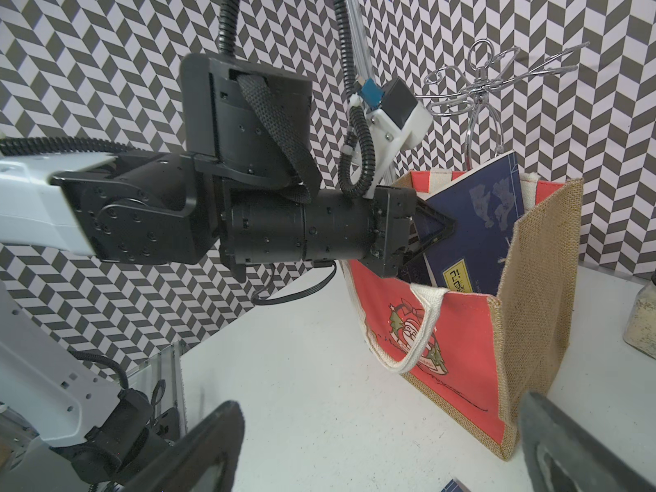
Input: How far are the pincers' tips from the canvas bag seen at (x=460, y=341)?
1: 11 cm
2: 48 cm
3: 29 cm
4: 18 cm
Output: 4
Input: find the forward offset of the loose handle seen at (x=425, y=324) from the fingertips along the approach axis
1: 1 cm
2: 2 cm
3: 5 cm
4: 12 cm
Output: 4
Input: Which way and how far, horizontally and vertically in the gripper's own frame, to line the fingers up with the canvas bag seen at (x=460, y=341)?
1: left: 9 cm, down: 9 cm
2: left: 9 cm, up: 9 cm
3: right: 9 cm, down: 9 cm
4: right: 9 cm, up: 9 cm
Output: 3
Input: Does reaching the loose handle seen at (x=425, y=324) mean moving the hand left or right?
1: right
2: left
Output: 1
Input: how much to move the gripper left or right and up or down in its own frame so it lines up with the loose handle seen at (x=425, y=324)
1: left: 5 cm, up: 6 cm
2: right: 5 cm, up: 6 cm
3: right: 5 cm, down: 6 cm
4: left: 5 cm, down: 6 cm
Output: 3
